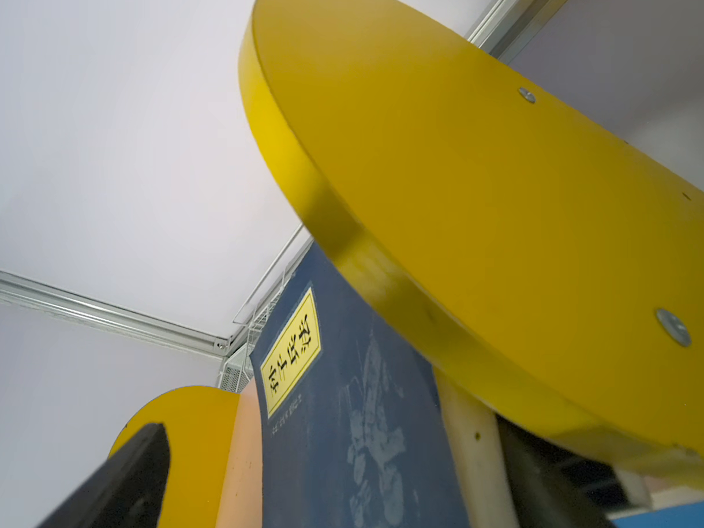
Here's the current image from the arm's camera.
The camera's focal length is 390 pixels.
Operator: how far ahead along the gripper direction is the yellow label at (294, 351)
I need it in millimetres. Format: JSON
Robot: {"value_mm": 76}
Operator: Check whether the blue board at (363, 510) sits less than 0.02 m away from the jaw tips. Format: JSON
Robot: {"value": false}
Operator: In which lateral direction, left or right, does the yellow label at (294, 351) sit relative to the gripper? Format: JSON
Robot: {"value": "left"}
